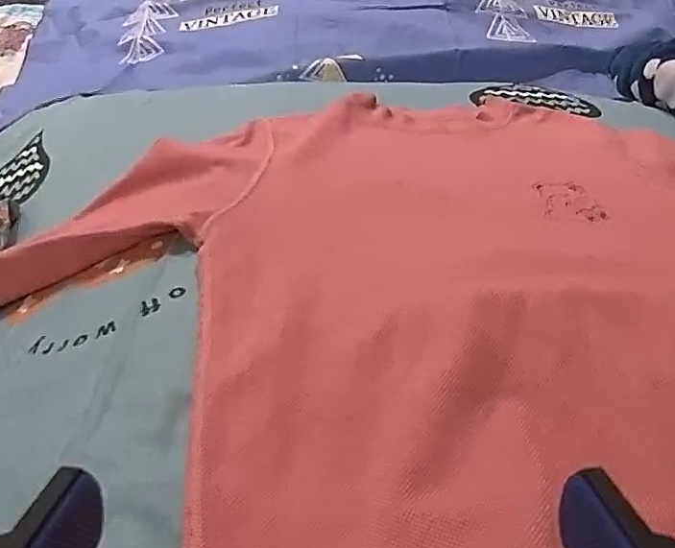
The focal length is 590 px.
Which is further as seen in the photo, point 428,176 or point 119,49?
point 119,49

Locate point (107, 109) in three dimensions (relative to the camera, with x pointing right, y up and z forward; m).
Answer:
(-0.270, 0.197, 0.643)

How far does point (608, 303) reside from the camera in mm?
303

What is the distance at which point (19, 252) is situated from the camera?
391mm

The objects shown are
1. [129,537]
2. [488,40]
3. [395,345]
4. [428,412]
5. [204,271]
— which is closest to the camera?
[129,537]

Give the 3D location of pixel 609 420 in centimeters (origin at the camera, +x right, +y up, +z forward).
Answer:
(12.2, -6.4, 23.9)

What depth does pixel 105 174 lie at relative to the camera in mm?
530

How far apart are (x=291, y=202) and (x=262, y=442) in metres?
0.190

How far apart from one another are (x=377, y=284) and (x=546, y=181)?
19.2 centimetres

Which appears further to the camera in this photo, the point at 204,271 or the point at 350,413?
the point at 204,271

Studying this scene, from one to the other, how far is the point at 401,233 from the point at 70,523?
0.289 metres

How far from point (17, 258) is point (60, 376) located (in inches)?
5.70

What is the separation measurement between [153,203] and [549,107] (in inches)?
15.89

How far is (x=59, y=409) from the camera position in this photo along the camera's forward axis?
27.3cm

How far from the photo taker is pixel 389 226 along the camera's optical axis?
362mm

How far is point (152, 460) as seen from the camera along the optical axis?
0.766 ft

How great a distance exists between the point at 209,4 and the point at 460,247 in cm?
80.6

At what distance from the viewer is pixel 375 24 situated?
2.813ft

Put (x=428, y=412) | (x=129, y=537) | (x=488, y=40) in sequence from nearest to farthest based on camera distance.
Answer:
(x=129, y=537), (x=428, y=412), (x=488, y=40)

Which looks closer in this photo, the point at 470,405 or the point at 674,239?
the point at 470,405

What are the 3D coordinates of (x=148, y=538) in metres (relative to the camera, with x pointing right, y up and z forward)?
(-0.073, -0.102, 0.204)

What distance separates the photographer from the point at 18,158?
24.69 inches

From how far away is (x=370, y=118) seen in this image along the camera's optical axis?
495mm
